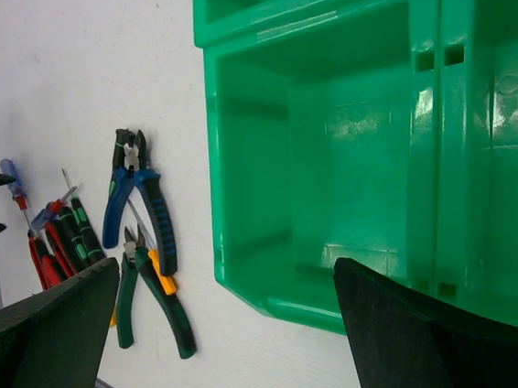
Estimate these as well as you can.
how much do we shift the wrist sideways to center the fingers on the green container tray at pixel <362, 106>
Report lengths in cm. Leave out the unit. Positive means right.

8.6

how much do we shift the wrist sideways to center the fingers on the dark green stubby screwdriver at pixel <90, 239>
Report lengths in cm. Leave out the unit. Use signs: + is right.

-17.1

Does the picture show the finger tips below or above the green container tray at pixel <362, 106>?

below

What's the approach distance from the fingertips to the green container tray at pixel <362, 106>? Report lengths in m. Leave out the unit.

0.115

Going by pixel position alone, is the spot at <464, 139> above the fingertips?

yes

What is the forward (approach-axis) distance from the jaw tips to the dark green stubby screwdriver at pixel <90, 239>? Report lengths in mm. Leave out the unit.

192

